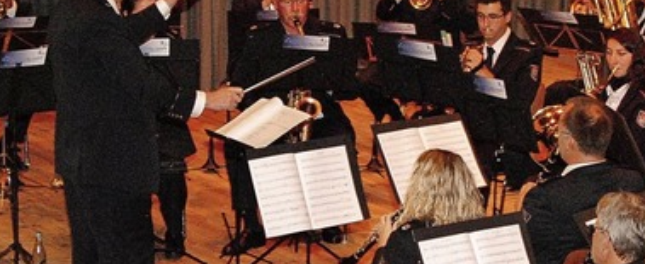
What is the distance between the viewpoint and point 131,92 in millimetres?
5666

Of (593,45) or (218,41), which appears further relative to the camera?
(218,41)

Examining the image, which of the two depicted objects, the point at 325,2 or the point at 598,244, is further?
the point at 325,2

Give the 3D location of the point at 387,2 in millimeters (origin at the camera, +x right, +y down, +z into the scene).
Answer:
(428, -856, 9629)

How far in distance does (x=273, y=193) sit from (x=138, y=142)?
58cm

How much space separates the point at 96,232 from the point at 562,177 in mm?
1891

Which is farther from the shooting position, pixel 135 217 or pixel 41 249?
pixel 41 249

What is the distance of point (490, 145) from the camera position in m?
8.04

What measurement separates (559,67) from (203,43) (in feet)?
10.6

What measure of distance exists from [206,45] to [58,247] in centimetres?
392

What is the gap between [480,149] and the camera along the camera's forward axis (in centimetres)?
802

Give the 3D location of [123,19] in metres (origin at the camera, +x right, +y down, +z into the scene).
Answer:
(-0.78, -0.44, 5.72)

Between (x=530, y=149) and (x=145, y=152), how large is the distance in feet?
7.33

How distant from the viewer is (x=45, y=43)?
8059 millimetres

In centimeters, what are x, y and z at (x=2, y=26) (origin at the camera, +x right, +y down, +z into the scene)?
(-182, -60, 830)

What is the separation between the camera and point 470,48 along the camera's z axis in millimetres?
8006

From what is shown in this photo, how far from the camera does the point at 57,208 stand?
9.05 m

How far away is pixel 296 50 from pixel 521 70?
3.97ft

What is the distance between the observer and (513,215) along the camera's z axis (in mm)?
4977

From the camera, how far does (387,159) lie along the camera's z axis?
611cm

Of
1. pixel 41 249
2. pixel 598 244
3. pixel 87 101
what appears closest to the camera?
pixel 598 244

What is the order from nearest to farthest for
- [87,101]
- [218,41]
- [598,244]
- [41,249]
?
[598,244]
[87,101]
[41,249]
[218,41]

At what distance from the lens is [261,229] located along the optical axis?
8.20 meters
